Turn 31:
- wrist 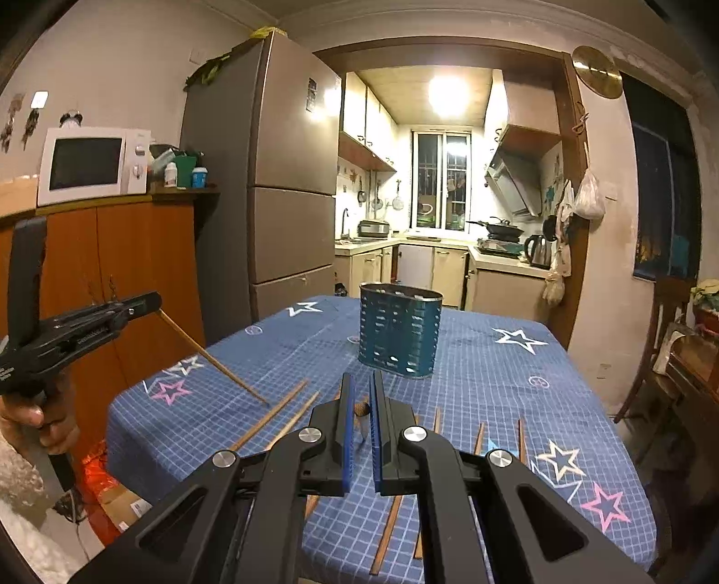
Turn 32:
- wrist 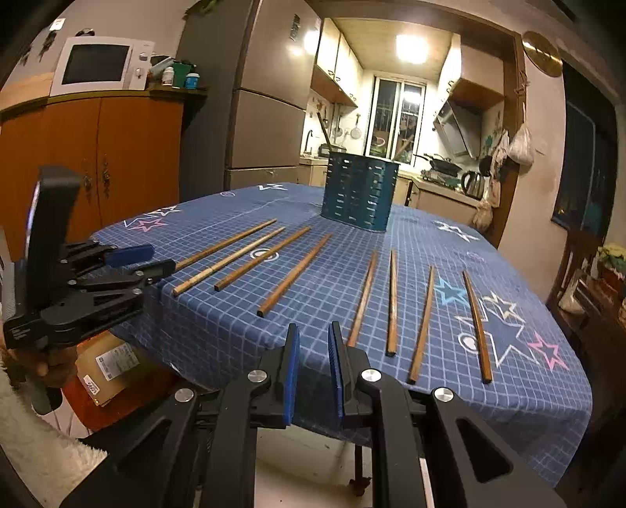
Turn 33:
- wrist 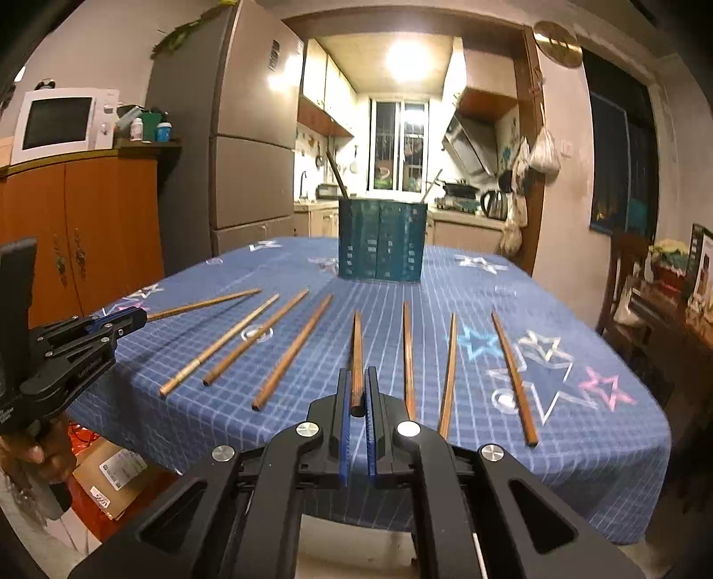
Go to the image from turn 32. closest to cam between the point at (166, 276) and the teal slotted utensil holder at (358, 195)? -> The point at (166, 276).
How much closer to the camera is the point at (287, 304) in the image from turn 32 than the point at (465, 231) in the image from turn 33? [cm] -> 133.7 cm.
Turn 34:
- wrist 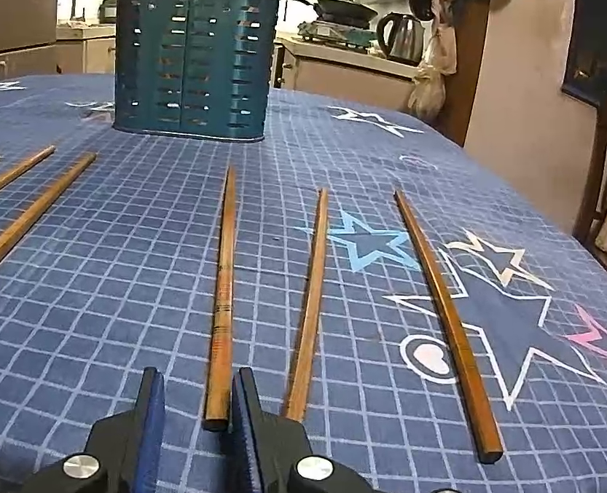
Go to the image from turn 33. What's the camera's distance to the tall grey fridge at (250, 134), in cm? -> 88.0 cm.
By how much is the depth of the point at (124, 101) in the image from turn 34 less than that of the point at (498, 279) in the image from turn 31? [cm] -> 114.4 cm.
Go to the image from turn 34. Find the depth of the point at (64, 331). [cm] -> 14.0 cm.
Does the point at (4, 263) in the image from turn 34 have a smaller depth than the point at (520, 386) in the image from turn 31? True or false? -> True.
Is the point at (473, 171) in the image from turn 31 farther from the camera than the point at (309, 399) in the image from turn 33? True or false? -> True.
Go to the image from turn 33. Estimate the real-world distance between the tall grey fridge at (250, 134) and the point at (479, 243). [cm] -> 139.8 cm.
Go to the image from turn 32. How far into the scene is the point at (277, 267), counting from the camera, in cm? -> 27.8 cm.
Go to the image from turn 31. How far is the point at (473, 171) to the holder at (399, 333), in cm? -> 344.9 cm.
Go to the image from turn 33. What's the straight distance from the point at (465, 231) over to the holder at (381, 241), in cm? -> 132.7 cm.
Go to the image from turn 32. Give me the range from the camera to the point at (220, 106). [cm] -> 80.5 cm.
